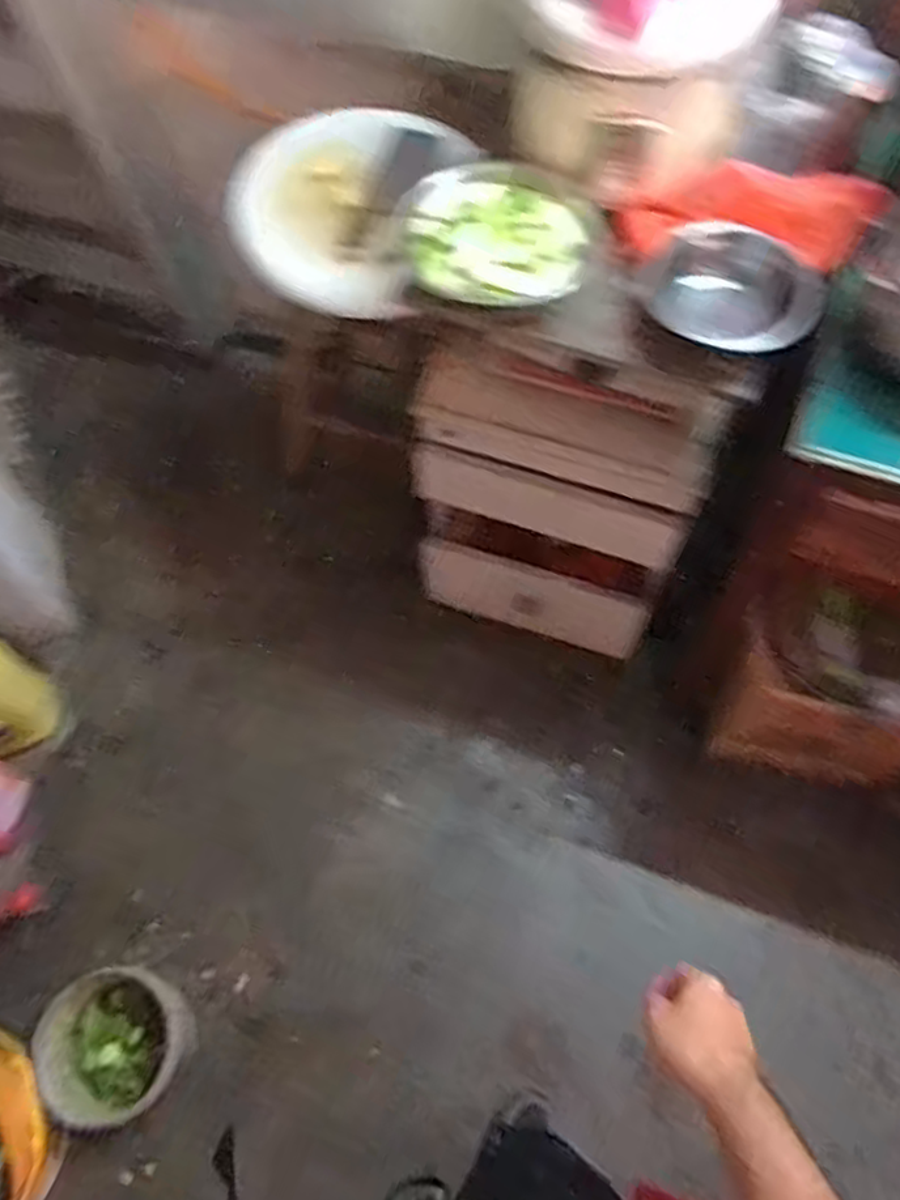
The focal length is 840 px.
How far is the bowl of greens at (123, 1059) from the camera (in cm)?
127.7
